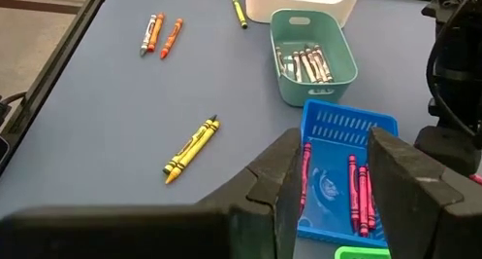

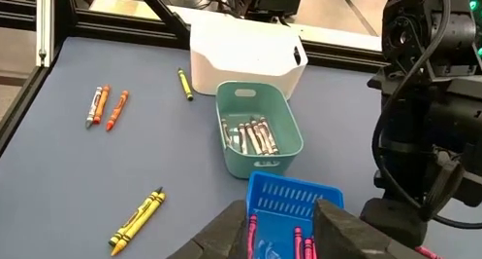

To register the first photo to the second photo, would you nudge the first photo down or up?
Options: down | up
down
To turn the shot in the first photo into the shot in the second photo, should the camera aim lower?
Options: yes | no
no
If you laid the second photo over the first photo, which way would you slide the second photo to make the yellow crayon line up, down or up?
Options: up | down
up
